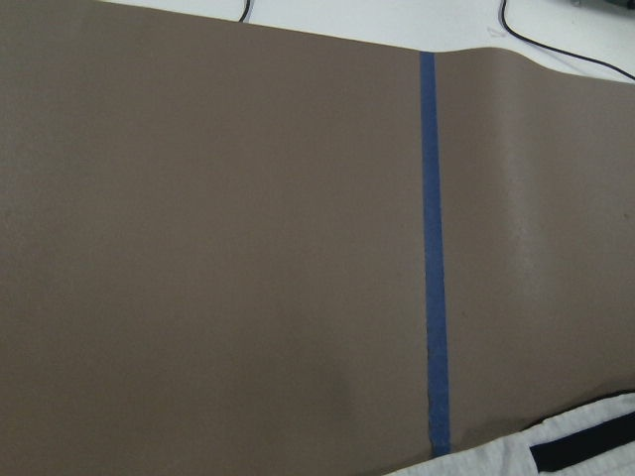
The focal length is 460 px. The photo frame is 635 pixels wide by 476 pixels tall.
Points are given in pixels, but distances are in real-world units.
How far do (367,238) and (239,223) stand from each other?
0.069 meters

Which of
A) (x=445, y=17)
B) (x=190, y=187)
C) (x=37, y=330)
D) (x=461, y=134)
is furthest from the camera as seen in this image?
(x=445, y=17)

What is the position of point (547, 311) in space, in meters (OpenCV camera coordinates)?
(0.120, 0.037, 0.242)

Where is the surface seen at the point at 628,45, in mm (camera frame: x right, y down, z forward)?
(352, -222, 520)

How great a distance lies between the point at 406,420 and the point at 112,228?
0.171 meters

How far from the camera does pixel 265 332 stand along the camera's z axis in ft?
0.722

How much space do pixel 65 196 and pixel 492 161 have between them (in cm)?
24.4

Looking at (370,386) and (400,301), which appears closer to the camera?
(370,386)

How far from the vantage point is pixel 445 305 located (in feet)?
0.776

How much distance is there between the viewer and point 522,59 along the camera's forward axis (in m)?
0.323

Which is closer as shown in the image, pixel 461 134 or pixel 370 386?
pixel 370 386

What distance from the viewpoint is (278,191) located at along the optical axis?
256 mm

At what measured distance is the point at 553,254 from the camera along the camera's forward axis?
0.258 m

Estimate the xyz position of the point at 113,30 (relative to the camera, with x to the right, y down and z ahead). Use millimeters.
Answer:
(-132, -136, 297)

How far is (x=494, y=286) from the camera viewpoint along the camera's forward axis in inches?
9.65

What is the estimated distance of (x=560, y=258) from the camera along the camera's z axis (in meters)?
0.257

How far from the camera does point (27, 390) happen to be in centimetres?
19.7

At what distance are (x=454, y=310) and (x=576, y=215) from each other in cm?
10.4

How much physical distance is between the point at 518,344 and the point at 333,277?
0.098 metres

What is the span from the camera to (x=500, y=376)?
8.78 inches

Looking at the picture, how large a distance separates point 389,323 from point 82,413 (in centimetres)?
14.3

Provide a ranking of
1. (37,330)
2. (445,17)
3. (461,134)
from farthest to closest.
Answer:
1. (445,17)
2. (461,134)
3. (37,330)

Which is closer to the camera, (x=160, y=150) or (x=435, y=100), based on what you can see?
(x=160, y=150)
